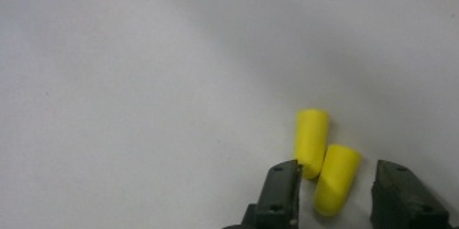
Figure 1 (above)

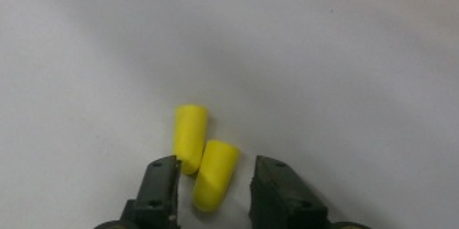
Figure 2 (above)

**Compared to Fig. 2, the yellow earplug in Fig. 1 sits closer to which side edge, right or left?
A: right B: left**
A

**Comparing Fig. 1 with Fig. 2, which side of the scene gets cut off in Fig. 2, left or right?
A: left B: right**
A

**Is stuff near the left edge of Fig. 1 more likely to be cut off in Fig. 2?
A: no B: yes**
B

